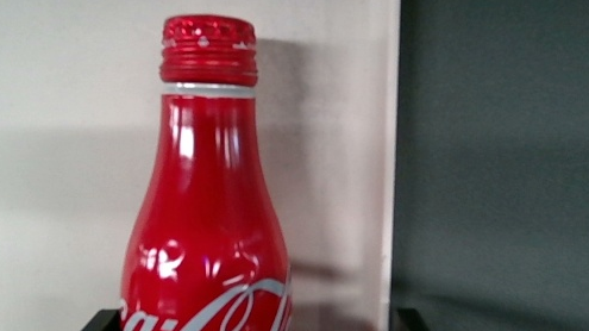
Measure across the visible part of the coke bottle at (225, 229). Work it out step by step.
True size: about 4.3 cm
Opposite edges: (133, 229), (280, 229)
Apparent size = 280 - 133 = 147 px
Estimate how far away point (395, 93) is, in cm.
16.7
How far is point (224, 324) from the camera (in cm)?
12.3
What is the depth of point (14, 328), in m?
0.201
